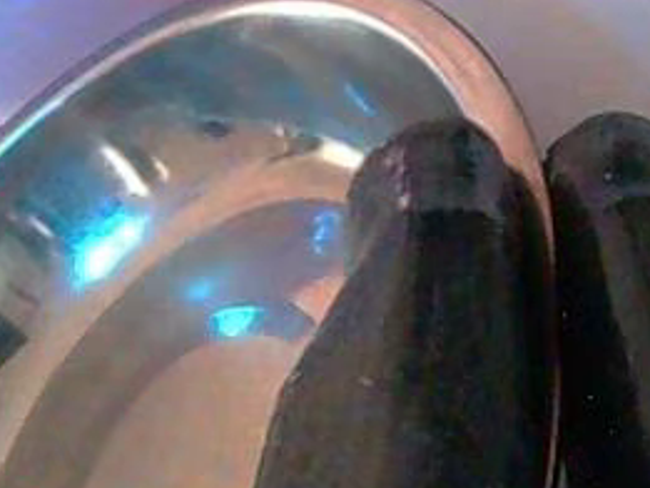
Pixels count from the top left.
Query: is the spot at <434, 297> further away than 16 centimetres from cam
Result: No
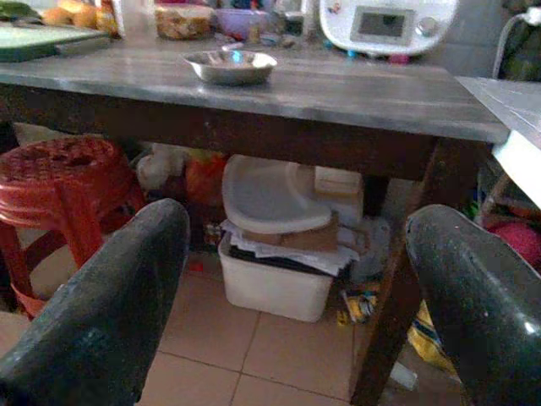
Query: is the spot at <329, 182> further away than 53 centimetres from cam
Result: Yes
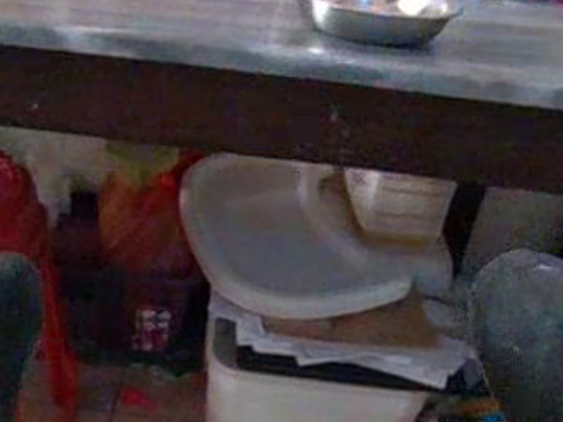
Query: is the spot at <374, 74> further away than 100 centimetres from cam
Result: No
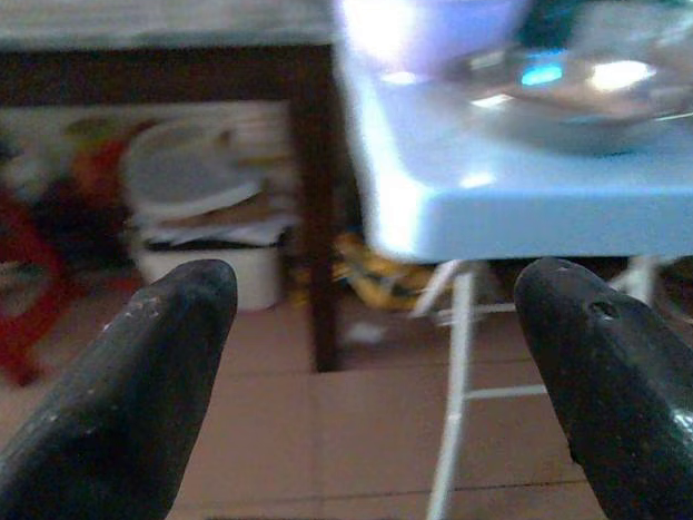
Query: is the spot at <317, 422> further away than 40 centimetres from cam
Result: Yes
